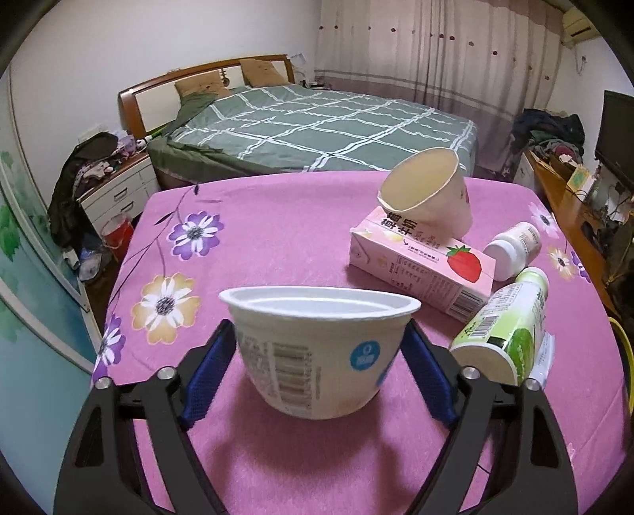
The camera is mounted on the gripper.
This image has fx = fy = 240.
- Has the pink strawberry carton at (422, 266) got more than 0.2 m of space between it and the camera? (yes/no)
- no
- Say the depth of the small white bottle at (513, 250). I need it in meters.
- 0.172 m
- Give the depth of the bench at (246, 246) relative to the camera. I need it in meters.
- 0.228 m
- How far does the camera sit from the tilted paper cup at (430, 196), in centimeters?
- 17.1 cm
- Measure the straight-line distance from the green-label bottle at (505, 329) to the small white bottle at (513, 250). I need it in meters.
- 0.120 m
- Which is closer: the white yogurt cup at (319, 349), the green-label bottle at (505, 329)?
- the white yogurt cup
